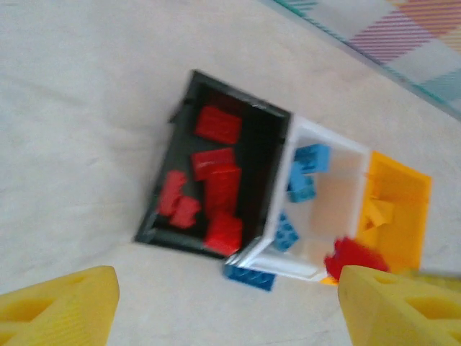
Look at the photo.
Operator: How much do the fingers need to go left or right to get in line with the white bin at <335, 209>? I need it in centimetres. Digits only. Use signs: + is right.
Robot: +14.2
Operator: What's the left-right separation from the fingertips to the black bin at <266, 158>? I need it in centimetres. Digits only. Use signs: + is right.
Robot: +4.6
Operator: Compute the distance along the gripper's forward axis from the finger tips to the white bin at <335, 209>. I need it in centimetres. Digits only.
Robot: 24.2
Operator: What advance is still needed to bring the fingertips level with the black bin at <266, 158>? I need it in centimetres. Digits only.
Robot: 23.0
